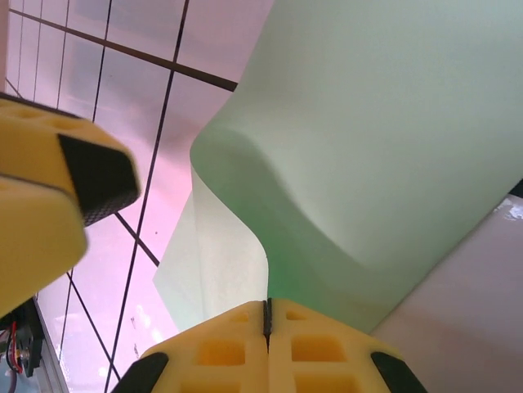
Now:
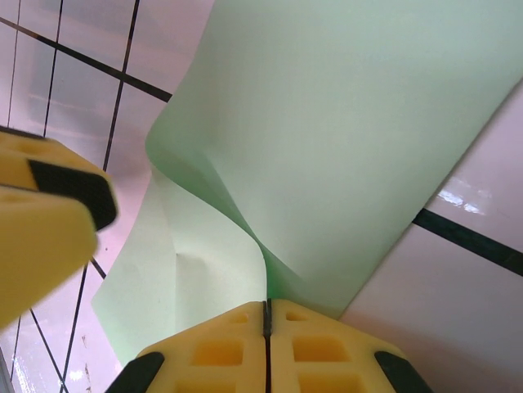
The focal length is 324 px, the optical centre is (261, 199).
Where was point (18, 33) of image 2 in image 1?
[66, 34]
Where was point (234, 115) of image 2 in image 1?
[291, 94]
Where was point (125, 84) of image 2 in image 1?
[176, 73]
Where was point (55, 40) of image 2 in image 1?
[104, 38]
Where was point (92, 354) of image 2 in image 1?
[141, 335]
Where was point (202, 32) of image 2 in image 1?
[257, 16]
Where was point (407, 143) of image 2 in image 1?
[479, 107]
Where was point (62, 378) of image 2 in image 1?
[110, 359]
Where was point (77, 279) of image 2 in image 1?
[125, 263]
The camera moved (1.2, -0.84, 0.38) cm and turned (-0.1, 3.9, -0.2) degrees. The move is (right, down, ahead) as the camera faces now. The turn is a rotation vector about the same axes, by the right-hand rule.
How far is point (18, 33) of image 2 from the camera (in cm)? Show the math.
In image 1: (66, 34)
Lens distortion: small
Without the rotation = (66, 34) rotated by (0.1, -3.9, 0.2) degrees = (35, 25)
Shift in x = 35 − 18 = 17 px
Pixels from centre = 35 − 261 = -226 px
Depth = (focal length × move right − pixels from centre × move ahead) ÷ shift = (324 × 1.2 − (-226) × 0.38) ÷ 17 = (388.8 − (-85.88)) ÷ 17 = 474.68 ÷ 17 = 27.9 cm
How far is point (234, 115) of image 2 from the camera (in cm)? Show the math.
In image 1: (291, 94)
Lens distortion: small
Without the rotation = (291, 94) rotated by (0.1, -3.9, 0.2) degrees = (269, 94)
Shift in x = 269 − 234 = 35 px
Pixels from centre = 269 − 261 = 8 px
Depth = (focal length × move right − pixels from centre × move ahead) ÷ shift = (324 × 1.2 − 8 × 0.38) ÷ 35 = (388.8 − 3.04) ÷ 35 = 385.76 ÷ 35 = 11.0 cm
